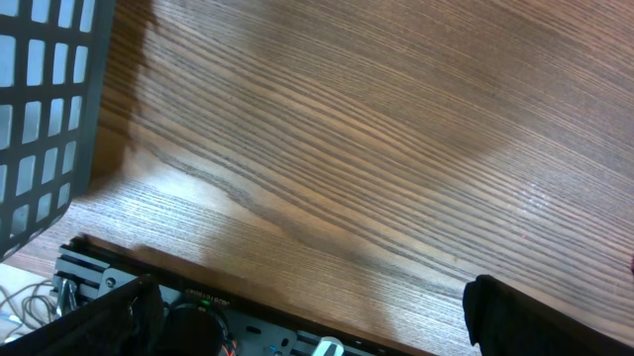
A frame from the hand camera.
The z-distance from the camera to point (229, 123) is 29.7 centimetres.
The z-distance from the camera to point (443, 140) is 30.0 centimetres.
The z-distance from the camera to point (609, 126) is 29.6 centimetres.
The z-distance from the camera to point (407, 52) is 27.9 centimetres.
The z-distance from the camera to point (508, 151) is 30.3 centimetres.
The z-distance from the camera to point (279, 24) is 27.4 centimetres.
